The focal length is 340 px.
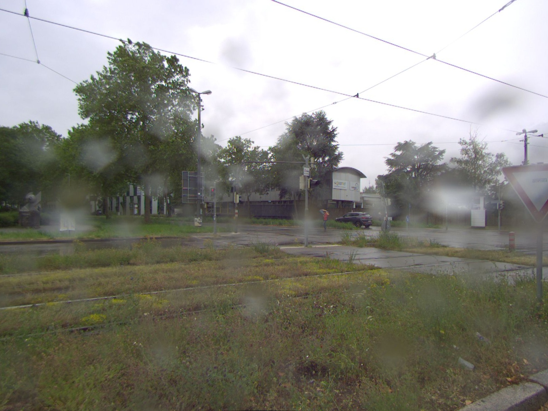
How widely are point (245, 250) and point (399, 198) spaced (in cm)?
4367

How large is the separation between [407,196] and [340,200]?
14291 mm

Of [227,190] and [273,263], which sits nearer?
[273,263]

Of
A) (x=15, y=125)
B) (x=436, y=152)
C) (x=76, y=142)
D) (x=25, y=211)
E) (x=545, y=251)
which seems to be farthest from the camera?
(x=15, y=125)

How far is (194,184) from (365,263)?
22254mm

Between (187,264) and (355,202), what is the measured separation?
65.4 m

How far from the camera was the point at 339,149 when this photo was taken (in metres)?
58.8

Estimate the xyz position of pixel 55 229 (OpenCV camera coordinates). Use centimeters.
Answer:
(-1021, 108, 1551)

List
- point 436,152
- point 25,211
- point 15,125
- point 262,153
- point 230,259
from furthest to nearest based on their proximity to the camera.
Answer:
point 15,125 > point 262,153 > point 25,211 > point 230,259 > point 436,152

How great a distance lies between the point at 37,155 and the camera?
50.6 m

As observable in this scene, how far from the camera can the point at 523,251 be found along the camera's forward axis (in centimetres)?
1270

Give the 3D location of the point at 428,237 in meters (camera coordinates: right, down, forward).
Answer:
(7.18, 1.45, 15.89)

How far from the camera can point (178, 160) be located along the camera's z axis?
3692 cm

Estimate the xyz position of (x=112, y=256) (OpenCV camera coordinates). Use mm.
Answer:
(-4457, 1345, 9179)

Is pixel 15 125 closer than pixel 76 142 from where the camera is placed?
No

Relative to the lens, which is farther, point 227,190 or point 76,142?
point 227,190

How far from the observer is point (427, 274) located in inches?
284

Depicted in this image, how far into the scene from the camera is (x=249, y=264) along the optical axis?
8.53m

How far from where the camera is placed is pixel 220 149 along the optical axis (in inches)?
2230

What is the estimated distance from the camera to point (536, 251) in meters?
12.7

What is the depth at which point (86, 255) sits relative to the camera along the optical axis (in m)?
8.82

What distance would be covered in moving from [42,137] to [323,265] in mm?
74296

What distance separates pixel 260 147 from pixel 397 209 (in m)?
24.0
